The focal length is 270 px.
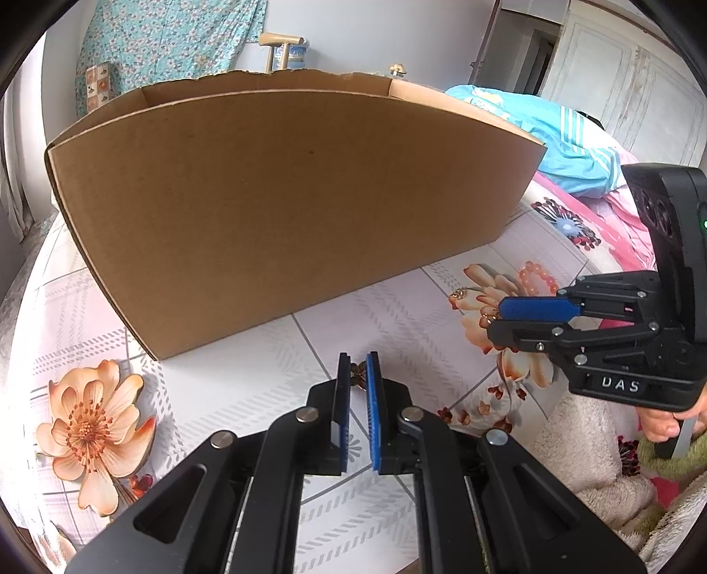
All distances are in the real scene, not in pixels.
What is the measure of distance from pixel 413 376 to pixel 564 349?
0.084m

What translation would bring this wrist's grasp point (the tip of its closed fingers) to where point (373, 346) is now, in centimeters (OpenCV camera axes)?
(1.1, -0.9, 1.4)

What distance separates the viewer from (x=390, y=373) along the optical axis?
13.6 cm

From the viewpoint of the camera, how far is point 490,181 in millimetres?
151

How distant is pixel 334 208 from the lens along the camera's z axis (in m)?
0.105

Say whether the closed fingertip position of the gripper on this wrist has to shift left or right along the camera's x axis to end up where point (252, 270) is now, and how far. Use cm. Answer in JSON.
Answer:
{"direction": "left", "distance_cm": 4.2}

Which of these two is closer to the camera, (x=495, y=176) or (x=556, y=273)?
(x=495, y=176)

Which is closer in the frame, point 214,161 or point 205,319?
point 214,161

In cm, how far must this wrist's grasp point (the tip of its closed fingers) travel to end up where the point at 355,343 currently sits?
1.7

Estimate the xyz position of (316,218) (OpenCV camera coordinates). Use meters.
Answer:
(-0.015, -0.032, 0.104)

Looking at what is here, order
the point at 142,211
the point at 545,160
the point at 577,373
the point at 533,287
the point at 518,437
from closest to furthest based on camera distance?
1. the point at 142,211
2. the point at 577,373
3. the point at 518,437
4. the point at 533,287
5. the point at 545,160

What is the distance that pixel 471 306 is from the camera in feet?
0.588

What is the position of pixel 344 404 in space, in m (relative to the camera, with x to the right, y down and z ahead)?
(-0.003, 0.036, 0.086)

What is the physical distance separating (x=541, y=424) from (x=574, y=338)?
0.062m

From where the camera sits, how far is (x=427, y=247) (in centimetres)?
17.5

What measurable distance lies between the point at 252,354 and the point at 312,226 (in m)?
0.070

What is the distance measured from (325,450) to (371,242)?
0.101 meters

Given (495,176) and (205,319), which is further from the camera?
(495,176)

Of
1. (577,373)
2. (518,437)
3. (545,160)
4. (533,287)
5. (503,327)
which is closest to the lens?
(577,373)

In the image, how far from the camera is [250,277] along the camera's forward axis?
10.9 cm

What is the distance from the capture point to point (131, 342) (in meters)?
0.113

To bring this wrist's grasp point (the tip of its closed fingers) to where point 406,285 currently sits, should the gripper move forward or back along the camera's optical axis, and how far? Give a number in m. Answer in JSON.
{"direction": "forward", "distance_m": 0.049}

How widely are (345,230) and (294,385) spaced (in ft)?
0.250

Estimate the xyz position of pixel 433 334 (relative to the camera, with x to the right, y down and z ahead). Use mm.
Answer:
(48, 22, 158)

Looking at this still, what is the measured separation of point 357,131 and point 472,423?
14.4 centimetres

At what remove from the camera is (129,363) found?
0.105 m

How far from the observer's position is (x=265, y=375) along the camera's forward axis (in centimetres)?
12.3
